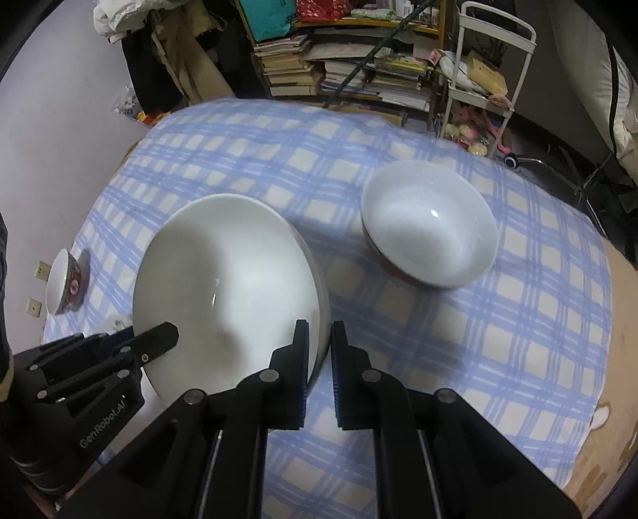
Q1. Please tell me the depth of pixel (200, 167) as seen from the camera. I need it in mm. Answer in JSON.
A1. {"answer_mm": 287}

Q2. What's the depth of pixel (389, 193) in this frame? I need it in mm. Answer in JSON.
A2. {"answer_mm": 202}

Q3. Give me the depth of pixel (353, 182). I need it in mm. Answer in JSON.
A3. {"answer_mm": 234}

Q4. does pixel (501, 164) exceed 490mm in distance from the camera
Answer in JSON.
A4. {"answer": true}

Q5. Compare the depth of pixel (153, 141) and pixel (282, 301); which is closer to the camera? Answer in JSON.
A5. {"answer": "pixel (282, 301)"}

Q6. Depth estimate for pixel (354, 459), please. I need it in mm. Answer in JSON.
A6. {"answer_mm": 151}

